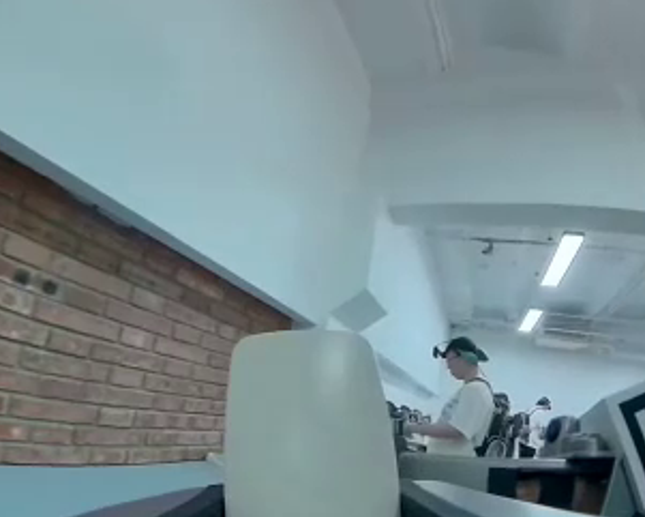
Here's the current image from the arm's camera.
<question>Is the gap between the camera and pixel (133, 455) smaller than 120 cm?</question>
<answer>Yes.</answer>
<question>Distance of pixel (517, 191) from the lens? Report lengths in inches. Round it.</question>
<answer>About 58 in.</answer>
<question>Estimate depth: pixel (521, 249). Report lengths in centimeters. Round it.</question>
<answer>About 352 cm.</answer>
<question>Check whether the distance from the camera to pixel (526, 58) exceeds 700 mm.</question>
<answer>Yes.</answer>
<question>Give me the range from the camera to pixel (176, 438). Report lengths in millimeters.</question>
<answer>About 909 mm.</answer>
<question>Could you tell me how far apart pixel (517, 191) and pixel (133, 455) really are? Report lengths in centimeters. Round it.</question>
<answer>About 190 cm.</answer>
